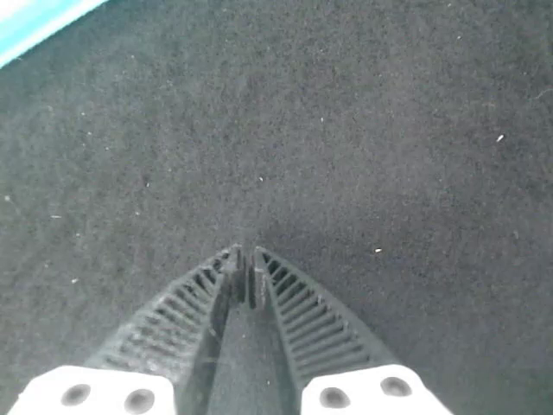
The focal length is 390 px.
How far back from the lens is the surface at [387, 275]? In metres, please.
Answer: 0.136 m.
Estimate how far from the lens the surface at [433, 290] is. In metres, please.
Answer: 0.134 m.
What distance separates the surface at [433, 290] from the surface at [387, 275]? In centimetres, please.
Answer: 1.6 cm.
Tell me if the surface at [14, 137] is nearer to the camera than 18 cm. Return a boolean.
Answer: True
